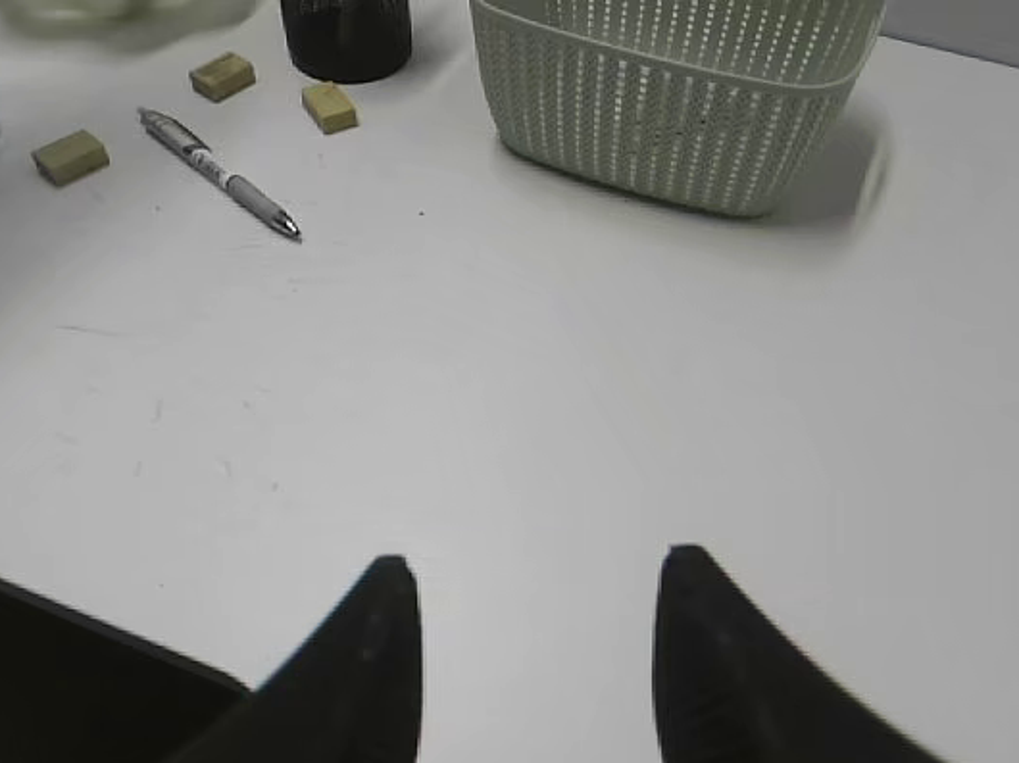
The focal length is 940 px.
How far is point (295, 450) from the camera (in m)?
0.412
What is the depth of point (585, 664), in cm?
35.6
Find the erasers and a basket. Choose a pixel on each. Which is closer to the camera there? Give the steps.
Erasers: pixel (70, 156), depth ≈ 51.3 cm
Basket: pixel (673, 79), depth ≈ 45.2 cm
Comparison: 45.2 < 51.3
Closer: basket
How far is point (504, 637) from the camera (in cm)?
36.2
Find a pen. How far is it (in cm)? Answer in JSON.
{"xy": [216, 168], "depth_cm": 52.0}
